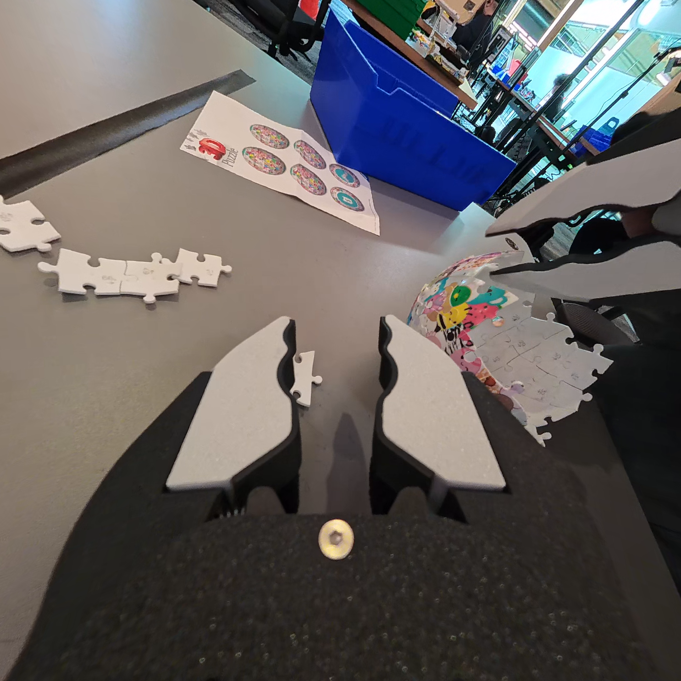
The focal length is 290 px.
- Estimate how far from the lens pixel <677, 522> is. No need to be exact.
- 27 cm
- Estimate the real-world distance between pixel <443, 339> and pixel <177, 354>. No need to be exact.
- 15 cm
- Which of these is closer to the viewer: pixel <103, 250> or pixel <479, 492>?
- pixel <479, 492>
- What's the as-the-crow-flies distance from pixel <623, 249> to pixel <677, 522>? No need to be exact.
- 31 cm
- Which sits closer to the camera, pixel <416, 162> or pixel <177, 354>, in this frame?
- pixel <177, 354>
- What's the camera's distance to pixel <623, 249>? No need to be exact.
- 15 cm
- How far is pixel <443, 339> from where the picture was taken? No need to be exact.
- 16 cm
